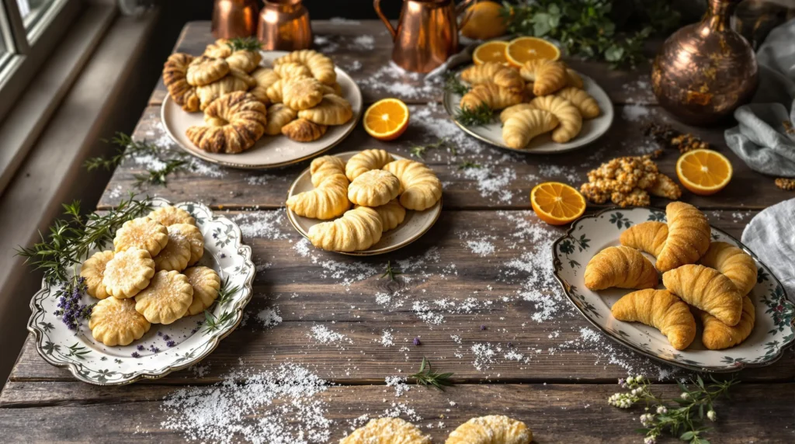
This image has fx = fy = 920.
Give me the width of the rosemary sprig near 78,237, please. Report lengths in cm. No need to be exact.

7 centimeters

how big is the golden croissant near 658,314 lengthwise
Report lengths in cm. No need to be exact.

9 centimeters

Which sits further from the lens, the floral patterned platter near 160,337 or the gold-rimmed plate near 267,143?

The gold-rimmed plate

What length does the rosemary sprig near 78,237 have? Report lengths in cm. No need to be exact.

17 centimeters

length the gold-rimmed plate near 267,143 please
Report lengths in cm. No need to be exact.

27 centimeters

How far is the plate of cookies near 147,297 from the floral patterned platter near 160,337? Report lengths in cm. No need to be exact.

5 centimeters

